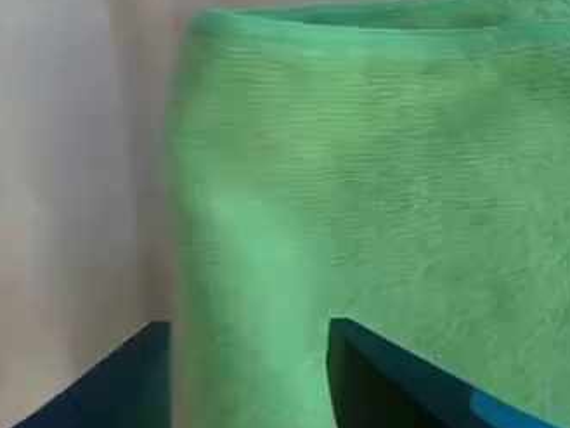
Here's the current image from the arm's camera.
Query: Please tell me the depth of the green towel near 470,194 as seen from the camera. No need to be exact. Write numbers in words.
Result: one hundred sixty-one millimetres
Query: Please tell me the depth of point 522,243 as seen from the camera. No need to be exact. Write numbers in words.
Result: one hundred sixty-two millimetres
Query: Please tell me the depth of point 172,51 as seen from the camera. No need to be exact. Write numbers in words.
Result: one hundred sixty-four millimetres
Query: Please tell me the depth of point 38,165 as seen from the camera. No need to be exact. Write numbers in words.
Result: one hundred fifty-five millimetres
